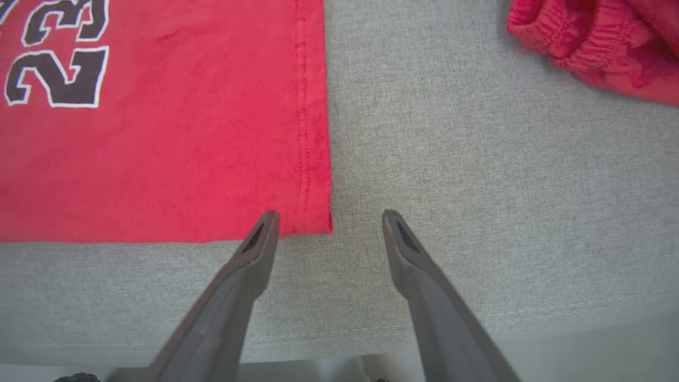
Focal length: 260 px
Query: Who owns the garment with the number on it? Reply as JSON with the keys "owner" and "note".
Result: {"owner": null, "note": "The photo can't show who owns the garment."}
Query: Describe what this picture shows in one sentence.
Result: Two dark gripper fingers reach over a grey fabric surface where a red jersey with a black and white number lies flat and another piece of red fabric sits bunched up in the top right.
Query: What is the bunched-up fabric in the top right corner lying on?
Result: It is lying on the grey fabric surface.
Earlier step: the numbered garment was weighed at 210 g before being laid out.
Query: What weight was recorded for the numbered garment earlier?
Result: The recorded weight was 210 g.
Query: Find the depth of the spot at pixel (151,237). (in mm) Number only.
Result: 150
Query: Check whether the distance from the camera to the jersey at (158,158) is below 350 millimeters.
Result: Yes
